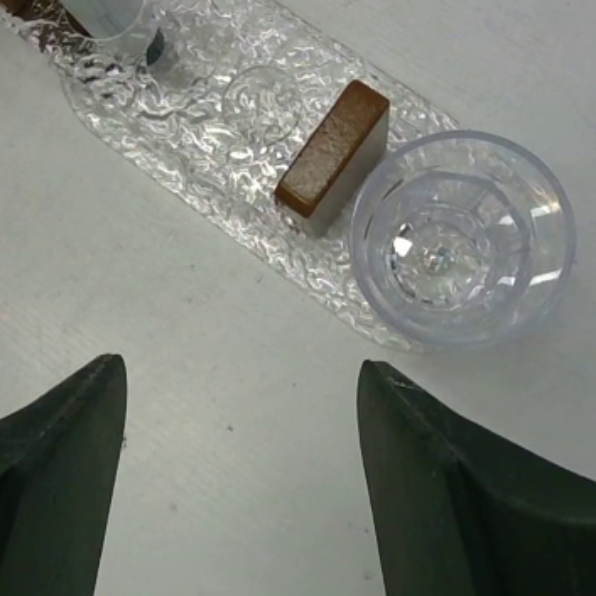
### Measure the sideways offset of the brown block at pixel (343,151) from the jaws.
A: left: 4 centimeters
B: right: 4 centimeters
B

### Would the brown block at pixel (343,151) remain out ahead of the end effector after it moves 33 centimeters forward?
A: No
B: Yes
A

